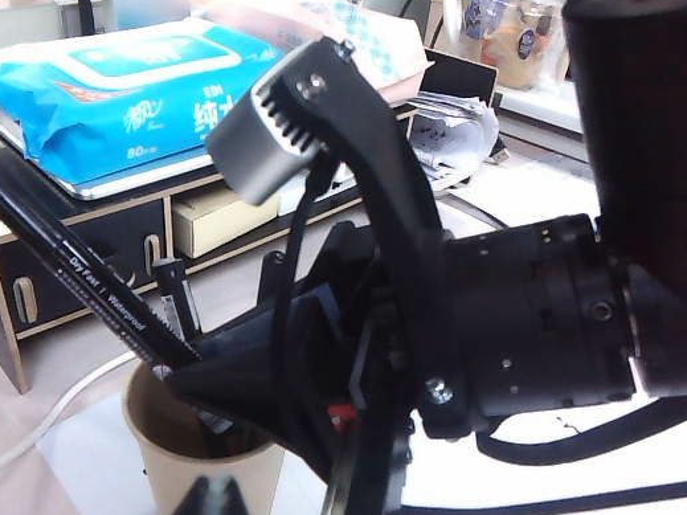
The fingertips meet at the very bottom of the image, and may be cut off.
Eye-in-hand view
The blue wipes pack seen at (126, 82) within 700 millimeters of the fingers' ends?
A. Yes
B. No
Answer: A
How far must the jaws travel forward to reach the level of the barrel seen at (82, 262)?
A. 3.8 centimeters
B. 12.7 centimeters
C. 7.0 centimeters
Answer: B
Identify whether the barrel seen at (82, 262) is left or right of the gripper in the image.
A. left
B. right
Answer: A
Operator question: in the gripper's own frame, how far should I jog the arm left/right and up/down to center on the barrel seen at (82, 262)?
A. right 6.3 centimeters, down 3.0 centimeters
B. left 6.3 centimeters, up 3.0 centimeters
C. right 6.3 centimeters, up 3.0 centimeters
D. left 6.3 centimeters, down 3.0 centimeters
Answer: D
